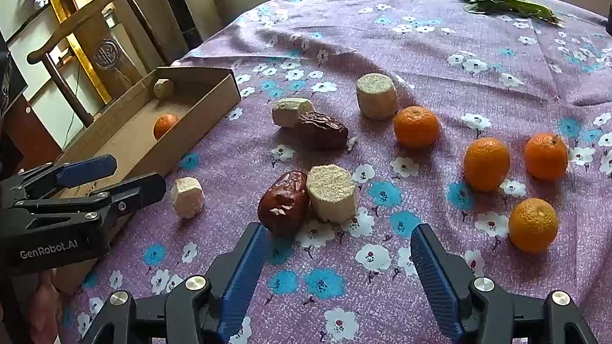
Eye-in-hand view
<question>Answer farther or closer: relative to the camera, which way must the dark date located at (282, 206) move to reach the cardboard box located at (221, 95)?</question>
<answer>farther</answer>
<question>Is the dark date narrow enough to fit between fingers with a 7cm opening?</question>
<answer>yep</answer>
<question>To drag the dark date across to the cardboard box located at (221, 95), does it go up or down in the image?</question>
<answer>up</answer>
